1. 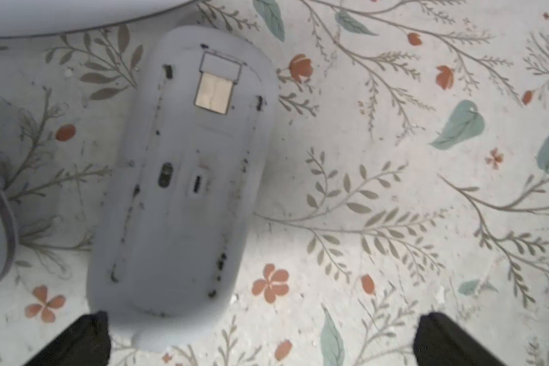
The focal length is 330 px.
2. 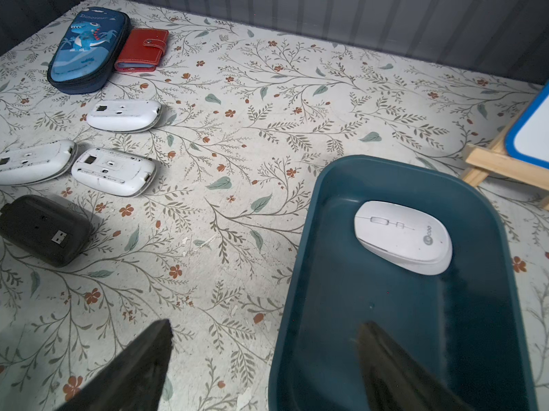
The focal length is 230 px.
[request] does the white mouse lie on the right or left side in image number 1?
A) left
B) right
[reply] A
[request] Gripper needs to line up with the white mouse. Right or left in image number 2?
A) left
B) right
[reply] B
